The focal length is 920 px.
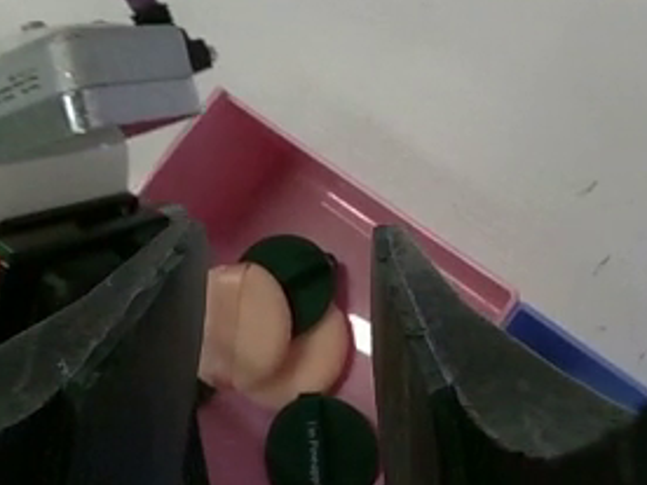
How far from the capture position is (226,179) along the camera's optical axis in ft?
1.473

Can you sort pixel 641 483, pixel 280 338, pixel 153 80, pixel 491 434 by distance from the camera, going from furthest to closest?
pixel 280 338
pixel 153 80
pixel 491 434
pixel 641 483

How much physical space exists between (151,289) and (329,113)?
14.62 inches

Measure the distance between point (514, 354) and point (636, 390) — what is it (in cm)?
25.8

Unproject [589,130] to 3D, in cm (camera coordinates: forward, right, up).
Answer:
(43.4, 12.6, 5.4)

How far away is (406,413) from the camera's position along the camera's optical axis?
11.3cm

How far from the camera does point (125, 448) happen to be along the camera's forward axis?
0.344 ft

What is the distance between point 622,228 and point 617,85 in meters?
0.072

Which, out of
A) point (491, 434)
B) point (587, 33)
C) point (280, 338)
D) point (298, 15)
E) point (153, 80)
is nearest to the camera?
point (491, 434)

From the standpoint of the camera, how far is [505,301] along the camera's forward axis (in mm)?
369

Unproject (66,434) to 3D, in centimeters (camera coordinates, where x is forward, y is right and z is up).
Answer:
(8.2, -2.2, -1.6)

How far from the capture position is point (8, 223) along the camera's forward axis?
230mm

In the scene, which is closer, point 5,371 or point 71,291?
point 5,371

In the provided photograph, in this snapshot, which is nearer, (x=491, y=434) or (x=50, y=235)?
(x=491, y=434)

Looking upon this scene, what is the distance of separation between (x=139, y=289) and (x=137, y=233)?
0.141 meters

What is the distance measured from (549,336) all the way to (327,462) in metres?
0.118

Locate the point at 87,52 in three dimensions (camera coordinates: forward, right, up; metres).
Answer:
(0.200, -0.052, 0.042)

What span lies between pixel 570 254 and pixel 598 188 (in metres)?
0.034

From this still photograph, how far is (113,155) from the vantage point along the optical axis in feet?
0.785

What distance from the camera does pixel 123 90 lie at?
0.207m

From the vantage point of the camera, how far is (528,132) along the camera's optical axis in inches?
17.46

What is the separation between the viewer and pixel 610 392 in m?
0.348
